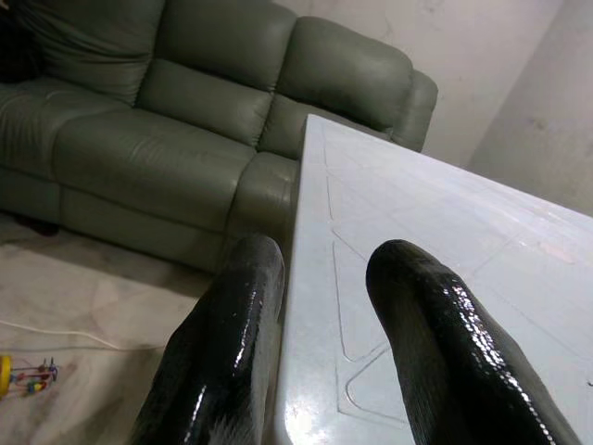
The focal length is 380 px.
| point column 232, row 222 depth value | 107 cm |
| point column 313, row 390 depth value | 18 cm |
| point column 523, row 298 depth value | 36 cm |
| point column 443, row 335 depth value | 6 cm |
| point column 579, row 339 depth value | 33 cm |
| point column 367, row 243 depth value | 34 cm |
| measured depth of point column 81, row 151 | 96 cm |
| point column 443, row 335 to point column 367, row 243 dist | 28 cm |
